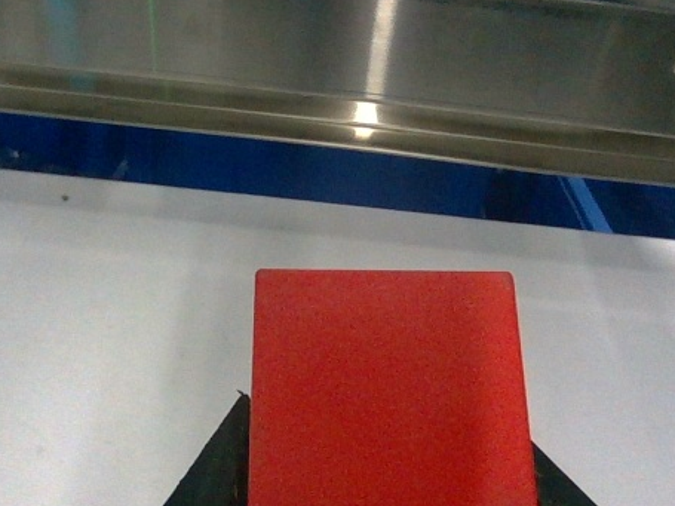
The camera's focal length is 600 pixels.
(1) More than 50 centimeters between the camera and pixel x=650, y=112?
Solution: No.
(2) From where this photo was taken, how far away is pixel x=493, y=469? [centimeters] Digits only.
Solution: 7.3
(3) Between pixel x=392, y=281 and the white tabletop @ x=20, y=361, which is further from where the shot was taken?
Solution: white tabletop @ x=20, y=361
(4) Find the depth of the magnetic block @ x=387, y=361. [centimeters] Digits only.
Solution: 7.7
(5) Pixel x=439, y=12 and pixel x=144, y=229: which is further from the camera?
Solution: pixel x=144, y=229
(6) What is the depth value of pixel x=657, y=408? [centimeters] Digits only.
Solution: 35.6
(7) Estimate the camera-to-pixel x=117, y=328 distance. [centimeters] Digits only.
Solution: 35.2
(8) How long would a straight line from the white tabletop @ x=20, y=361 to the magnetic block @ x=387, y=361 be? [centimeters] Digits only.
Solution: 31.8
